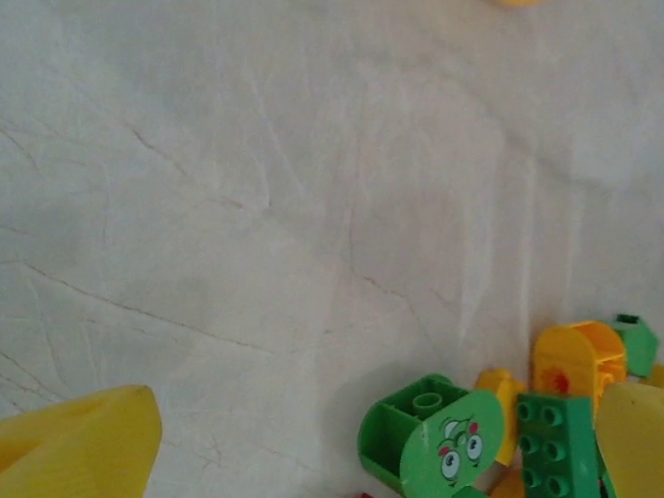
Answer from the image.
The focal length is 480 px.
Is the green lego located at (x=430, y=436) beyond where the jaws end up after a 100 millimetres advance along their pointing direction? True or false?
false
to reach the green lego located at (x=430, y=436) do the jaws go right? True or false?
true
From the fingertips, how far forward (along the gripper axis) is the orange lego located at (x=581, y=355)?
5.2 inches
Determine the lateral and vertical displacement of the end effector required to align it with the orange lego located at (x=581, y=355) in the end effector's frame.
4.4 inches right; 4.0 inches down
